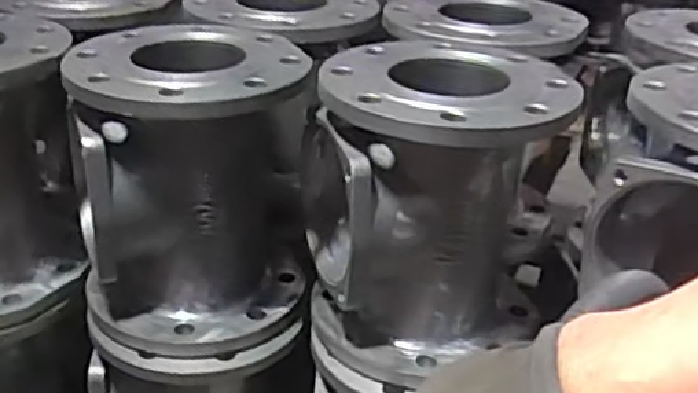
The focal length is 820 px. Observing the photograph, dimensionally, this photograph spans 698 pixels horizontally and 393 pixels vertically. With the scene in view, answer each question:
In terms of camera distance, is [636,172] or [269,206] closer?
[636,172]

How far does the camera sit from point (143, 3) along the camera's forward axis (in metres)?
0.888

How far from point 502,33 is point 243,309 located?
1.240 ft

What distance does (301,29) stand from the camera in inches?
32.67

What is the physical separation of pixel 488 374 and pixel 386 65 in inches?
17.14

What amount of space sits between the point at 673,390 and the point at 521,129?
0.347m

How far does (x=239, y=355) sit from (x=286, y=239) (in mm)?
194

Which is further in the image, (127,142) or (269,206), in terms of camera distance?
(269,206)

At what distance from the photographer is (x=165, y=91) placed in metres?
0.639

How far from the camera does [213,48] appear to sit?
739 millimetres

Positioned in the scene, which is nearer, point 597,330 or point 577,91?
point 597,330

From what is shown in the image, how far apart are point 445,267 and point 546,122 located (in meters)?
0.157

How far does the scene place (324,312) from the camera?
2.558ft

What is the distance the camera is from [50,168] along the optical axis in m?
0.990

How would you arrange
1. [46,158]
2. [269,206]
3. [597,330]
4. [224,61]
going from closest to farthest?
1. [597,330]
2. [224,61]
3. [269,206]
4. [46,158]

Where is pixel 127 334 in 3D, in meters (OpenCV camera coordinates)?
(-0.204, 0.127, 0.743)

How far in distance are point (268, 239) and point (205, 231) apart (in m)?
0.176

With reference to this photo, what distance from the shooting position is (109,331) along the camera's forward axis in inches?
29.58

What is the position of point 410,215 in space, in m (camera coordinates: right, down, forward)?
(0.050, 0.015, 0.675)

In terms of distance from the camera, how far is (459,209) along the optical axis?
0.687 m

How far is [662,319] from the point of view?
31.4 centimetres

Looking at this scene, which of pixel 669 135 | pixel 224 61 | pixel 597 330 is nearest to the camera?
pixel 597 330

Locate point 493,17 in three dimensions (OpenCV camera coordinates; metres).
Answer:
(0.155, -0.192, 0.884)
